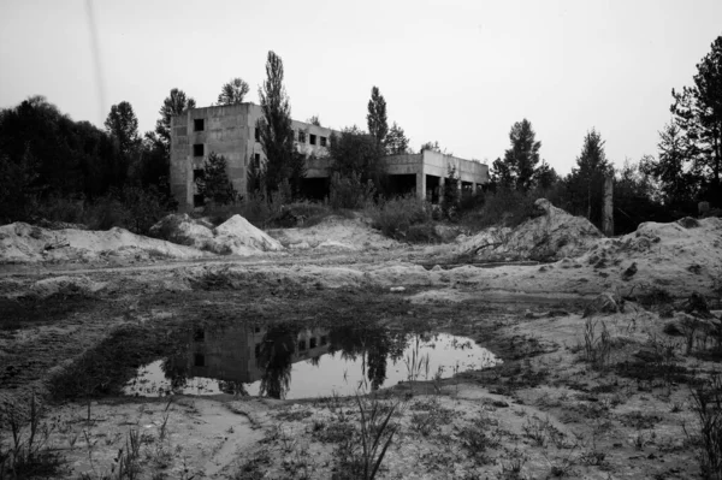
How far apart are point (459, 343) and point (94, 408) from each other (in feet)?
12.4

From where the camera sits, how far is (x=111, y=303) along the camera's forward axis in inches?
305

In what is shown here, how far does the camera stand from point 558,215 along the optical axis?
16.7 m

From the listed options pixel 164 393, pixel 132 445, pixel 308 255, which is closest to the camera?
pixel 132 445

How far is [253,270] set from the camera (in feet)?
33.8

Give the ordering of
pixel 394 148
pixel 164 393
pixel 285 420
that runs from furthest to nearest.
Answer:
pixel 394 148, pixel 164 393, pixel 285 420

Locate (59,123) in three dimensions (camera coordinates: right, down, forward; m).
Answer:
(-27.07, -10.48, 47.59)

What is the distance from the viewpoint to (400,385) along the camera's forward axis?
4.38 meters

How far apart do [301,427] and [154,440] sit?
83cm

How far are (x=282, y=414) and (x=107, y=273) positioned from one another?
845cm

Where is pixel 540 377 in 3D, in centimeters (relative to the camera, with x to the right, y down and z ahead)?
(149, 114, 439)

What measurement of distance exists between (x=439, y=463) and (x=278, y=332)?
412cm

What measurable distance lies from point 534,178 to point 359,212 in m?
23.0

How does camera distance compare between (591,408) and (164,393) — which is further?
(164,393)

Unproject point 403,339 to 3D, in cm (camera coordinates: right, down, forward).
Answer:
(50, 117, 619)

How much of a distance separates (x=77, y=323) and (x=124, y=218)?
14.2m

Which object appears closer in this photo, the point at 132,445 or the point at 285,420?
the point at 132,445

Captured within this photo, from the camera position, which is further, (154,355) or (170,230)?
(170,230)

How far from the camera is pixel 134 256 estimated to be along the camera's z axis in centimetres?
1500

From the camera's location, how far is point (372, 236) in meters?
24.5

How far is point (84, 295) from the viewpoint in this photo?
26.3 ft

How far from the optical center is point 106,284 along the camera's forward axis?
347 inches

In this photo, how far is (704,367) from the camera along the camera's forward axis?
13.6ft
